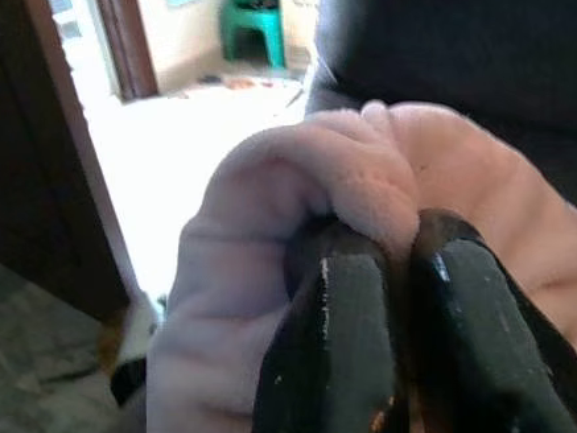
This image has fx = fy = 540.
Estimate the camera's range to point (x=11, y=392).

Looks like 113.4 cm.

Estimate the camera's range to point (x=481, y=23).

Looks like 37.9 cm.

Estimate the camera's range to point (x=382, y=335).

Looks like 6.0 cm.

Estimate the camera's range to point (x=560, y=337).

Looks like 6.1 cm.

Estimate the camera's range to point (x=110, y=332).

Looks like 105.6 cm.

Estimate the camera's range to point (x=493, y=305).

Looks like 6.3 cm.

